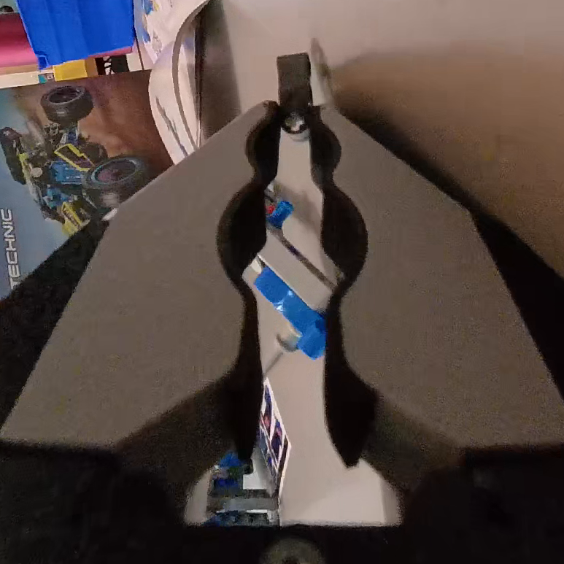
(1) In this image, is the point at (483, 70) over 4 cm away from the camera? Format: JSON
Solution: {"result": true}
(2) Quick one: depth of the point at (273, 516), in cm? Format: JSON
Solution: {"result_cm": 36.1}
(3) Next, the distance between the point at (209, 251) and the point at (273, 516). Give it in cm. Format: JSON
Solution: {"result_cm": 29.9}
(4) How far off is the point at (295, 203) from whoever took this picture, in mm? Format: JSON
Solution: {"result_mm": 194}
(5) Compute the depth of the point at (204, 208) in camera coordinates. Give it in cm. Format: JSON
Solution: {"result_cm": 9.8}
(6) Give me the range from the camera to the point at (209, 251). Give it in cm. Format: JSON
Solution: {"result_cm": 9.1}
